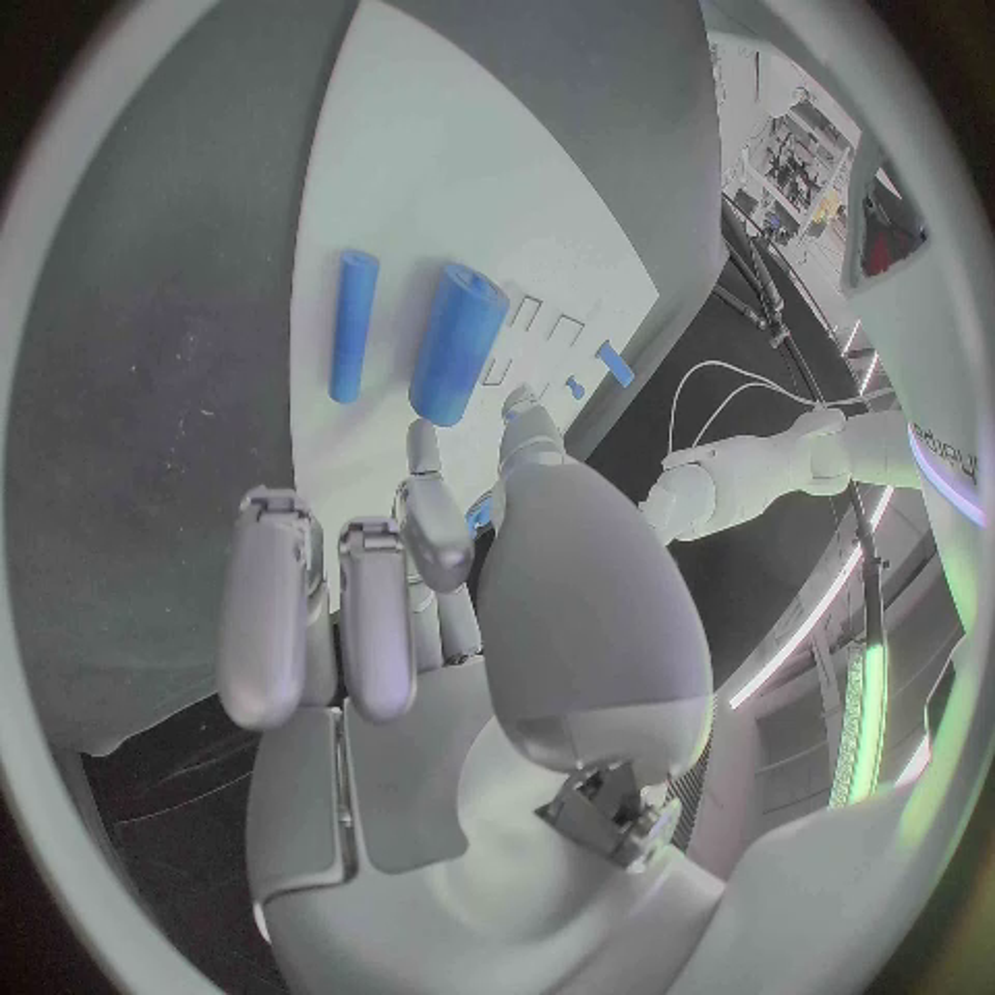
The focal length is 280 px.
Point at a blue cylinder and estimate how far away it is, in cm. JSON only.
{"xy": [467, 309], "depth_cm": 10.1}
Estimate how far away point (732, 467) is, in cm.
31.2
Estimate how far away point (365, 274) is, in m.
0.078
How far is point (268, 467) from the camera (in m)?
0.120
